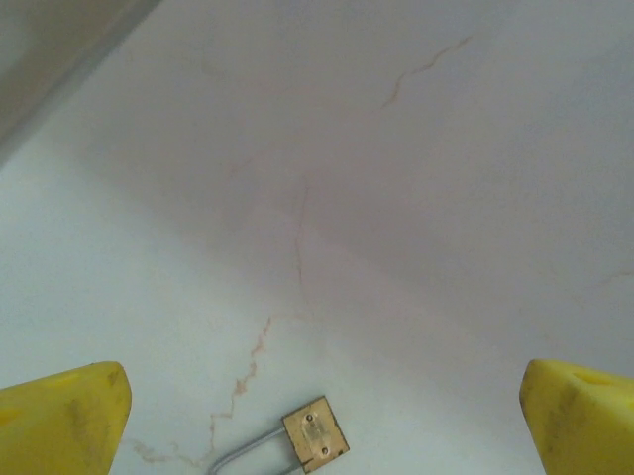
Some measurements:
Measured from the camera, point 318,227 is 240 mm away.
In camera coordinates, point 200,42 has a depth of 273 mm.
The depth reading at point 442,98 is 270 mm.
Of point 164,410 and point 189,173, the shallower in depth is point 164,410.
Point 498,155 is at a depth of 260 mm.
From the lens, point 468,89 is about 273 mm away.
